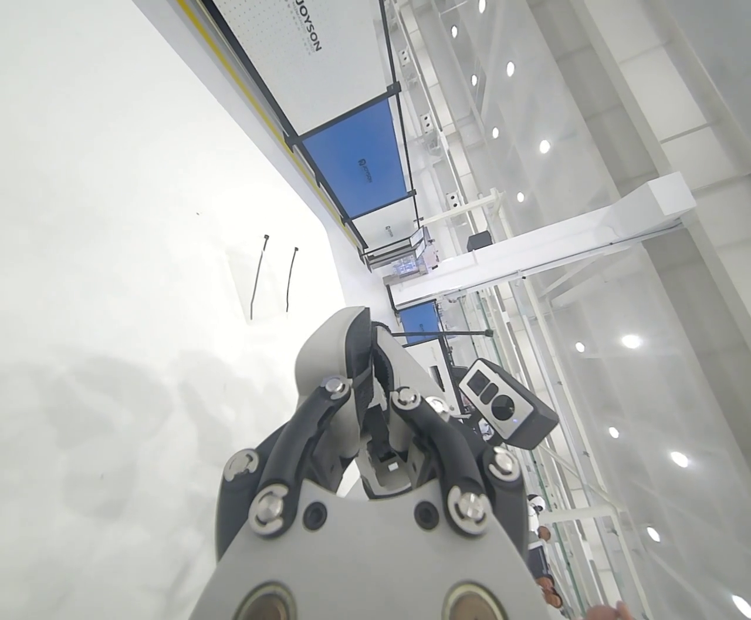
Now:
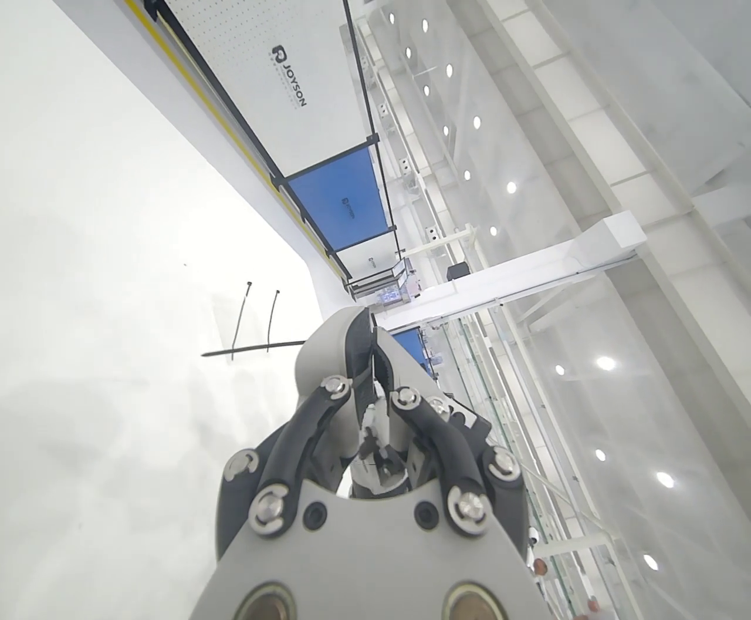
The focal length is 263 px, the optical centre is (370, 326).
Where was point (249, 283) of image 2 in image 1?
[266, 236]
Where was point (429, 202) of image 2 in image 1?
[451, 164]
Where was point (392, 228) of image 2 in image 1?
[411, 193]
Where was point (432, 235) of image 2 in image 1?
[452, 201]
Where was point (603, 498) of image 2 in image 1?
[612, 474]
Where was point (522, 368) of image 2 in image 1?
[540, 343]
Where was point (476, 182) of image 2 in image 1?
[504, 140]
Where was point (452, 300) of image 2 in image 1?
[471, 272]
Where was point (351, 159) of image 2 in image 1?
[370, 114]
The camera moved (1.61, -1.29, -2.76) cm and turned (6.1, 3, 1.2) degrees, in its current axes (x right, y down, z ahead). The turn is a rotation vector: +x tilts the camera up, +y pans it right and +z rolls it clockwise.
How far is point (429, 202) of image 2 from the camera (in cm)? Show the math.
In image 1: (451, 164)
Lens distortion: small
Without the rotation = (451, 164) rotated by (-6.1, -3, -1.2) degrees = (429, 201)
Disparity in y = 201 - 202 = -1 px, too small to triangulate
Depth ~ 503.4 cm
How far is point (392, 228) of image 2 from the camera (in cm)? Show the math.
In image 1: (411, 193)
Lens distortion: small
Without the rotation = (411, 193) rotated by (-6.1, -3, -1.2) degrees = (393, 227)
Disparity in x = 393 - 392 = 1 px, too small to triangulate
Depth ~ 349.1 cm
